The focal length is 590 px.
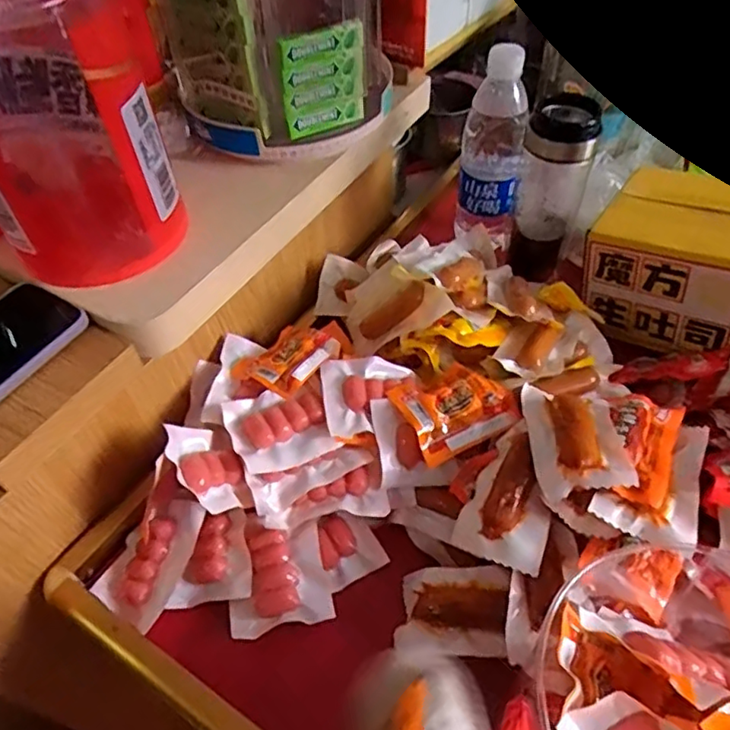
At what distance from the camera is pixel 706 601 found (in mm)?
372

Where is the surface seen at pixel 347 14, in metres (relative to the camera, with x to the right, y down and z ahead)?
(-0.015, -0.297, 0.502)

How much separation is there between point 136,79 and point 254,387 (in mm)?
234

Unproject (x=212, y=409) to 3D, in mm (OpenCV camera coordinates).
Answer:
(-121, 35, 470)

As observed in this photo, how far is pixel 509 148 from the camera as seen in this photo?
59.7 centimetres

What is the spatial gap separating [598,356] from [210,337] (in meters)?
0.34

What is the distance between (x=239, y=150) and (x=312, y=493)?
32.4cm

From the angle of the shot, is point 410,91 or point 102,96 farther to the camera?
point 410,91

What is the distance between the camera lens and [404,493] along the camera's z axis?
455mm

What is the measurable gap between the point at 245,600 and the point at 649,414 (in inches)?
12.44

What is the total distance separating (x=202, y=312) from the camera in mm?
466

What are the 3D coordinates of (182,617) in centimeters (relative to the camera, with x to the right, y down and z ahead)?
(-13.0, 18.0, 42.3)

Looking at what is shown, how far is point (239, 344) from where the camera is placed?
1.675ft

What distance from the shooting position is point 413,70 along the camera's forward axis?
0.65 meters

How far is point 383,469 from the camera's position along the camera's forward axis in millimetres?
446

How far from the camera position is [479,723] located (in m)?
0.22

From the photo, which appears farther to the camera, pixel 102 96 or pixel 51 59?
pixel 51 59

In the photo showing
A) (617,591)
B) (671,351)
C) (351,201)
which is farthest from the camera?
(351,201)

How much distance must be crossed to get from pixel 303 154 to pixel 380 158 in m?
0.13

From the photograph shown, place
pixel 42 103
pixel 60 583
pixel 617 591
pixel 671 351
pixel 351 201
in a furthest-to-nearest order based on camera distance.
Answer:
pixel 351 201
pixel 671 351
pixel 42 103
pixel 60 583
pixel 617 591

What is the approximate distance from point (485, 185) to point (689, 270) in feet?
0.73

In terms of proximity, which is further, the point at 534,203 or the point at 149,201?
the point at 534,203

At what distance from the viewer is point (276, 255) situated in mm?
535
